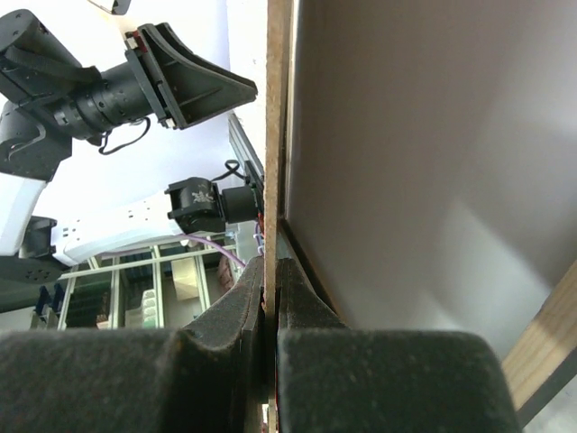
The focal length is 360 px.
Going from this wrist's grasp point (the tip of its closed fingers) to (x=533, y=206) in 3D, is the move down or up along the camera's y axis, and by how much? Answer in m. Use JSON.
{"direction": "up", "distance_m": 0.025}

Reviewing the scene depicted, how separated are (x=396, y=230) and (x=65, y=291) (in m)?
2.977

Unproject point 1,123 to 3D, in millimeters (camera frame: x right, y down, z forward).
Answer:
(-308, -101, 372)

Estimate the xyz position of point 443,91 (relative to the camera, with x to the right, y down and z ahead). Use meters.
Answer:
(0.076, -0.063, 0.176)

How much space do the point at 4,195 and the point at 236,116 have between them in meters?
0.457

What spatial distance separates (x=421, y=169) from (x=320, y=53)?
0.520 feet

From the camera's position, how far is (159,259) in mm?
2819

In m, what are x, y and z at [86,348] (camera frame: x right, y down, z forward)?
(-0.019, 0.012, 0.033)

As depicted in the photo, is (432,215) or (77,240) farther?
(77,240)

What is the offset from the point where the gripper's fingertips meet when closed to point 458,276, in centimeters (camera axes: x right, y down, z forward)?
(9.5, 1.1, 3.9)

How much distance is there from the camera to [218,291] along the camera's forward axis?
3.004 m

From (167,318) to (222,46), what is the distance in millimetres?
2337

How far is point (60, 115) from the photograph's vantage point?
0.369 metres

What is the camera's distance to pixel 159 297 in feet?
8.520

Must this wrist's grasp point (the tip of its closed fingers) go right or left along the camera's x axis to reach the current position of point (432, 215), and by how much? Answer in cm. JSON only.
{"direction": "right", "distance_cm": 8.6}

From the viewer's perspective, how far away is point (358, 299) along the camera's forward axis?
31.2 centimetres

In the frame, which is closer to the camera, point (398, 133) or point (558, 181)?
point (558, 181)

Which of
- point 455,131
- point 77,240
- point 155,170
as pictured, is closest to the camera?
point 455,131

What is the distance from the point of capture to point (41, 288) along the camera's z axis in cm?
268.8

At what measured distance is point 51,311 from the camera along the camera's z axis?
256.0 cm

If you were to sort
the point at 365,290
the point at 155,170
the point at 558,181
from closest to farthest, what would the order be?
the point at 558,181 → the point at 365,290 → the point at 155,170

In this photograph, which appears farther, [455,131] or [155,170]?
[155,170]

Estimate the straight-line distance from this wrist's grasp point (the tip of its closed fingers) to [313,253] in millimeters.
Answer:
262

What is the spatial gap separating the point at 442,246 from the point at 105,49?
2.387 feet

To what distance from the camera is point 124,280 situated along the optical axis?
2816 millimetres

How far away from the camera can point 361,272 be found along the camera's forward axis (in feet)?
0.975

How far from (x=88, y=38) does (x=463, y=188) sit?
735mm
